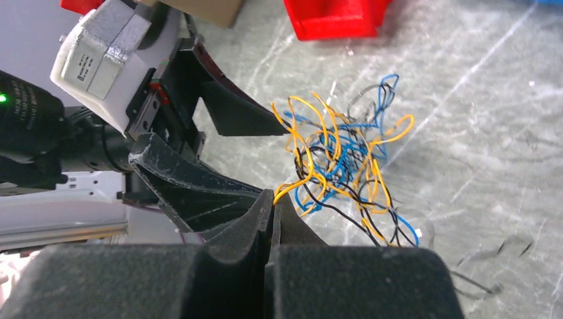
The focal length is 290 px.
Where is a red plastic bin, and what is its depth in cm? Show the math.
Location: (325, 19)
Edges: (291, 20), (382, 20)
Apparent size = 382 − 291 = 91 px
Actual size ≈ 12.0 cm
Depth = focal length × actual size / apparent size = 290 × 12.0 / 91 = 38.2 cm
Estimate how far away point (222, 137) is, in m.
0.558
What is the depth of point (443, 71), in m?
0.314
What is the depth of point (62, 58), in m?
0.147
